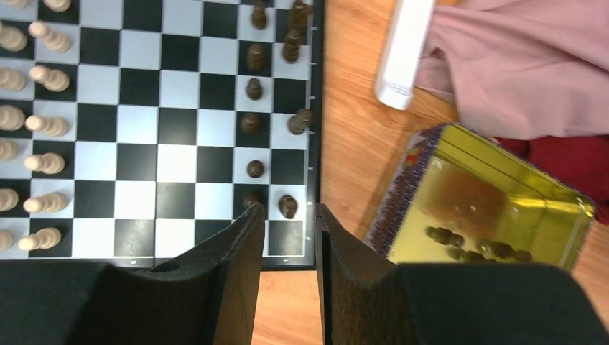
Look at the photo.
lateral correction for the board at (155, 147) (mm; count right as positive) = -117
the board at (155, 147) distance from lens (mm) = 259
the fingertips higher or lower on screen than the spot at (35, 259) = higher
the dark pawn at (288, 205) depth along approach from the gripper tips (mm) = 55
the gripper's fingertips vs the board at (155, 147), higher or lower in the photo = lower
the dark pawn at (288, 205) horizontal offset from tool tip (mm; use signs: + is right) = -5
